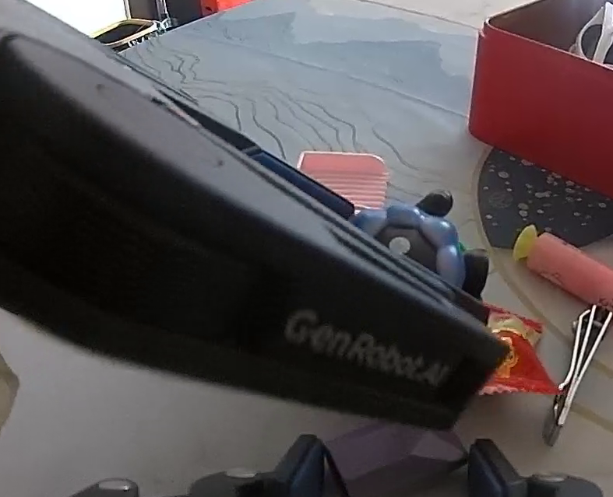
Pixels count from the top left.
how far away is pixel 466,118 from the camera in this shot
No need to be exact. That's 12 in.
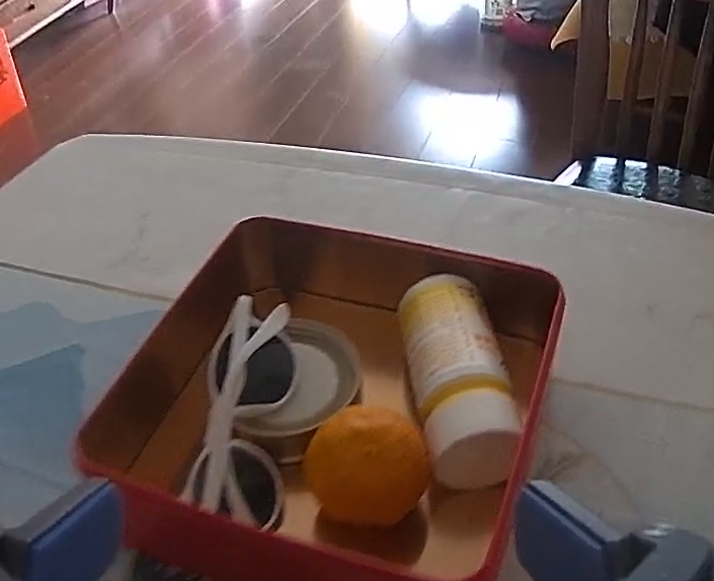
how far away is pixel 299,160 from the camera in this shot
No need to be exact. That's 22 in.
